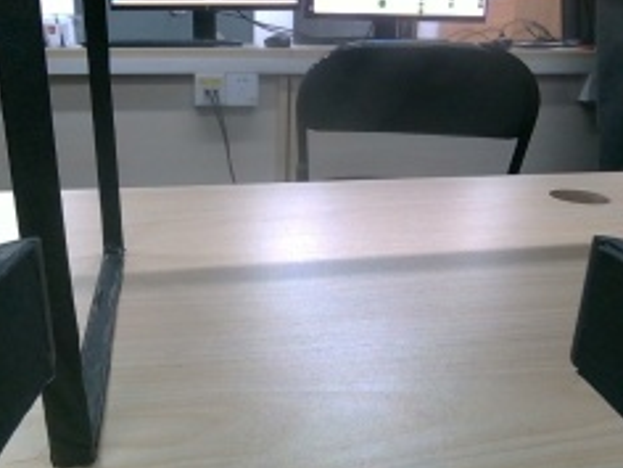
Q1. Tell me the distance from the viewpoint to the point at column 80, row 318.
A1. 290 mm

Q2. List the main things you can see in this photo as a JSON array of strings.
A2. ["table", "folding chair", "black frame", "wall socket", "cable", "monitors", "gripper fingers"]

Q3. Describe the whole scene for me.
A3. A pale wood-look tabletop fills the foreground, with a black frame standing at the left and dark gripper fingers at both edges. Behind the table is a black chair, and further back a counter holds monitors that are switched on. A cable hangs from a socket on the wall below the counter.

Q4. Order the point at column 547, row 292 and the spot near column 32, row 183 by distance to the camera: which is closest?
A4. the spot near column 32, row 183

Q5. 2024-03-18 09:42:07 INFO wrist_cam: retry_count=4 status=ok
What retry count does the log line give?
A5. 4 retries

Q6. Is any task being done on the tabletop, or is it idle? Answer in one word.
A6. Idle

